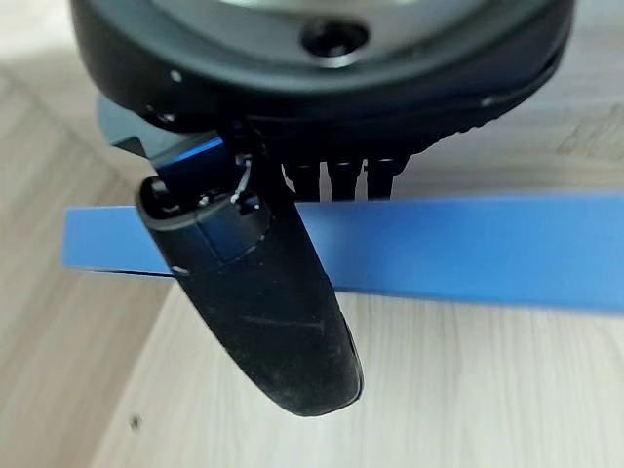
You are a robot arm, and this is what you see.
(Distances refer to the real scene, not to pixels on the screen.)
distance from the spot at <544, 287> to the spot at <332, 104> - 8.4 centimetres
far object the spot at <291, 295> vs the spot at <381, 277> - the spot at <381, 277>
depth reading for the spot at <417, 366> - 23.2 centimetres
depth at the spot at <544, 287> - 8.7 centimetres
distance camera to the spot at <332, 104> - 4.6 centimetres
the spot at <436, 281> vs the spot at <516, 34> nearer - the spot at <516, 34>
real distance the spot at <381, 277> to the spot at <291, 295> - 4.5 centimetres
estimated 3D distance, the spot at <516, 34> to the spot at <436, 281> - 6.9 centimetres
